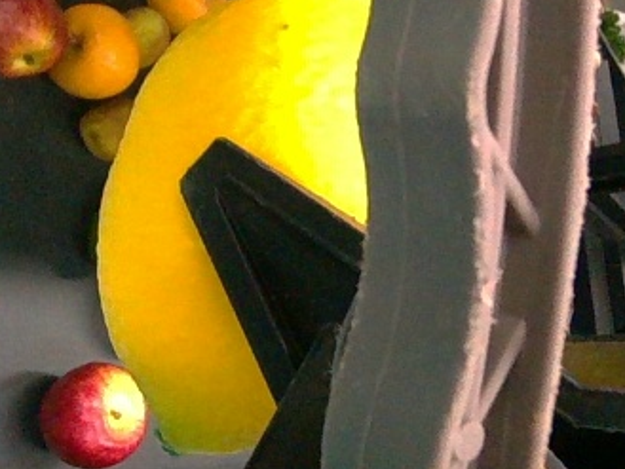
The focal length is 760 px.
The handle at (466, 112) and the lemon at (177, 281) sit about 95 millimetres from each other.
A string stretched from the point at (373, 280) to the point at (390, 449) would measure 13 millimetres.
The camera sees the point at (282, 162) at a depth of 136 millimetres.
